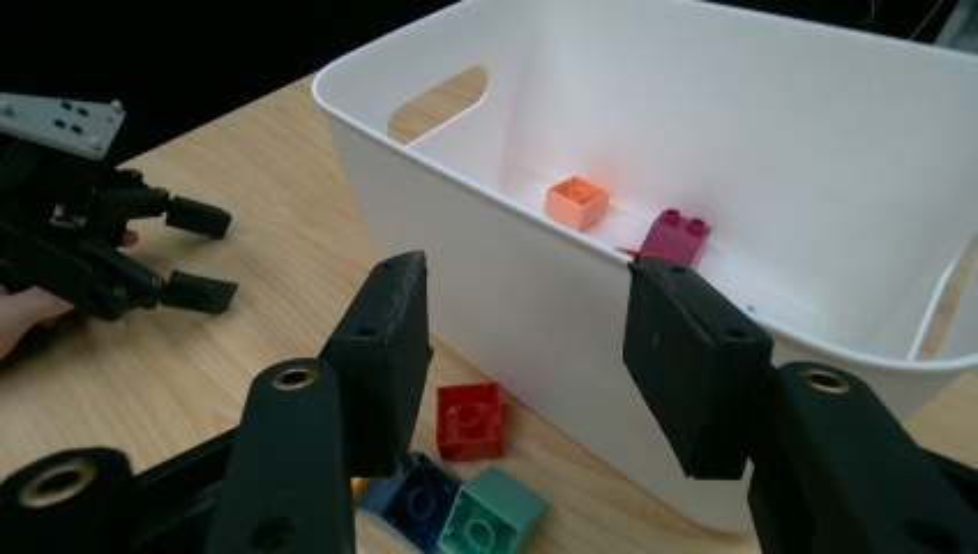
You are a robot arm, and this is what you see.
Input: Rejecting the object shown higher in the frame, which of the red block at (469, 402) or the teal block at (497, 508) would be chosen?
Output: the teal block
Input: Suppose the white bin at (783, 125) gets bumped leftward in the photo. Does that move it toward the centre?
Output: yes
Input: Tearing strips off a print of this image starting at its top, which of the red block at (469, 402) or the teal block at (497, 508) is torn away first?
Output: the red block
